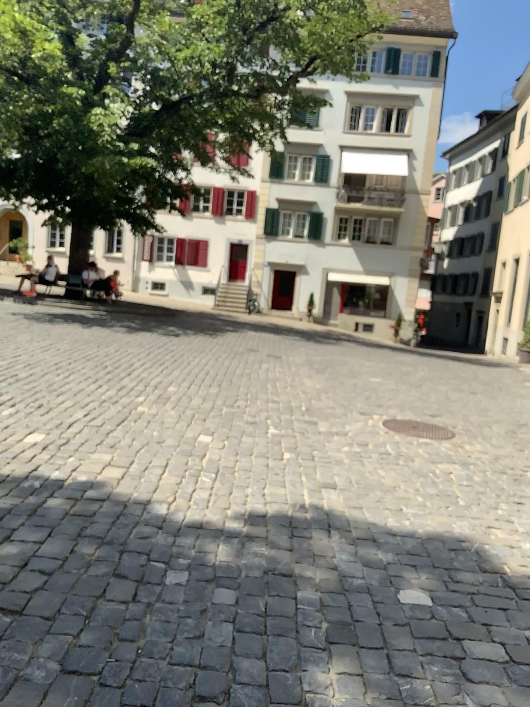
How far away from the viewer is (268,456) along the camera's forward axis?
490 centimetres

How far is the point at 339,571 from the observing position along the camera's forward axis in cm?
315

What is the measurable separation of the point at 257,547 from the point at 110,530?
819mm

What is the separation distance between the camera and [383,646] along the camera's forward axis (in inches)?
101

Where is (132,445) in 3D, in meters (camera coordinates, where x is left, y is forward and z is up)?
(1.08, 4.79, -0.75)

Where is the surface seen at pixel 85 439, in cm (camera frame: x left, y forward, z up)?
(144, 476, -70)

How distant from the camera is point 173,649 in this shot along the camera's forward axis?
238cm

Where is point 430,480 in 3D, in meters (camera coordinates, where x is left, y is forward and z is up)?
(-1.30, 4.70, -1.02)

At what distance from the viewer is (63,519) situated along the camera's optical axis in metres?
3.38

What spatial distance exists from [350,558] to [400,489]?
1271 mm

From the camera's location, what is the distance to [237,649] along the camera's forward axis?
2.42 metres

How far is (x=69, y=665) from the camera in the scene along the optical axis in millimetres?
2207

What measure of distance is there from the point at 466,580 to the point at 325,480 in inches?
56.7

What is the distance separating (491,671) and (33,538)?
7.45 ft

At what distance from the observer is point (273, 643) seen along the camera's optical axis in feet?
8.13

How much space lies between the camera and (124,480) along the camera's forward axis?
4055mm
